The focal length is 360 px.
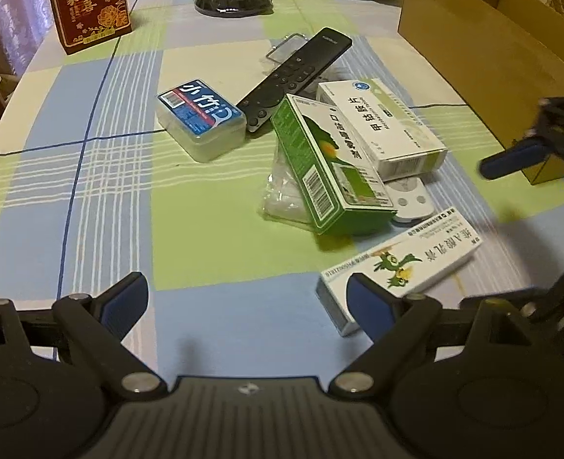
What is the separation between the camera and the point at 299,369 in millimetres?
212

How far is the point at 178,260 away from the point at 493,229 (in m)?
0.26

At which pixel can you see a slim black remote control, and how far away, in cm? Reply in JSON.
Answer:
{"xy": [296, 78], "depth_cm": 33.6}

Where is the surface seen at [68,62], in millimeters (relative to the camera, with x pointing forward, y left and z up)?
(395, 290, 223)

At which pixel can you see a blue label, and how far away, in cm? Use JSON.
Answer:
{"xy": [201, 119], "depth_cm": 29.6}

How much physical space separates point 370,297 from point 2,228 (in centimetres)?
29.6

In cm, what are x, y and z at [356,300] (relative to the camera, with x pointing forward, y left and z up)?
(13.3, -2.8, -2.7)

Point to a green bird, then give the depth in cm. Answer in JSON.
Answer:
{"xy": [403, 268], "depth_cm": 22.8}

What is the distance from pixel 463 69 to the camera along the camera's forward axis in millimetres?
380

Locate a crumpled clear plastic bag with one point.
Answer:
(281, 195)

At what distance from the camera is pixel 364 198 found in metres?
0.24

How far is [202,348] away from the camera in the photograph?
21.4 cm

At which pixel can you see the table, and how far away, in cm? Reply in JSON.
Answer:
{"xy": [110, 219], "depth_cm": 26.4}

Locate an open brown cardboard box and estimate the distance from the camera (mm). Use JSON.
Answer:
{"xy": [501, 58], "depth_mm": 309}

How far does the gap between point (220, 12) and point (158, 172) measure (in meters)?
0.34

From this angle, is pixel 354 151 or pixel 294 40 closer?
pixel 354 151

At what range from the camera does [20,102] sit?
344 mm

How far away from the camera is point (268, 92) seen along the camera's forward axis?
1.095ft

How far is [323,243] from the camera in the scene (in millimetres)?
267

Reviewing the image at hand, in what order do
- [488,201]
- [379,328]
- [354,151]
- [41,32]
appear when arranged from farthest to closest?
[41,32] → [488,201] → [354,151] → [379,328]

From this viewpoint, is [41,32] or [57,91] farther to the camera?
[41,32]

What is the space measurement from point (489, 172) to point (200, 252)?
0.21 metres

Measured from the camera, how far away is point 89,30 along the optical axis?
1.313 feet
